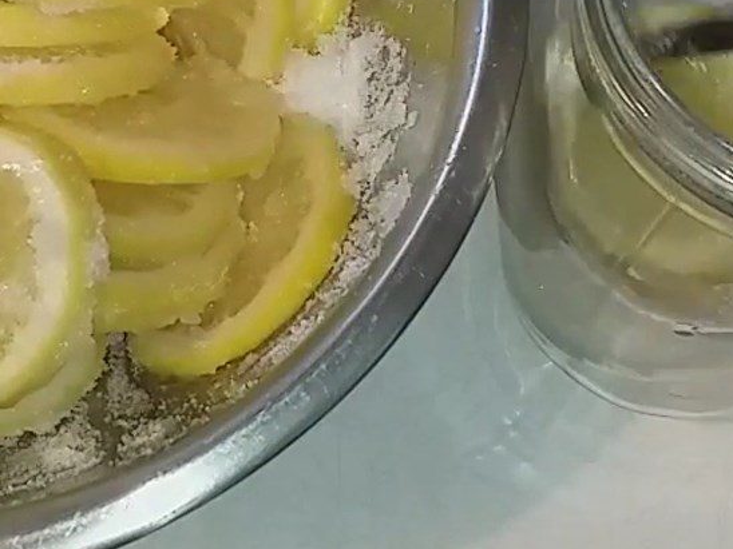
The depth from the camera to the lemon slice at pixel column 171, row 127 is 0.479m.
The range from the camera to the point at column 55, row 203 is 0.453m.
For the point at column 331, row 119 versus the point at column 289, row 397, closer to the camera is the point at column 289, row 397.
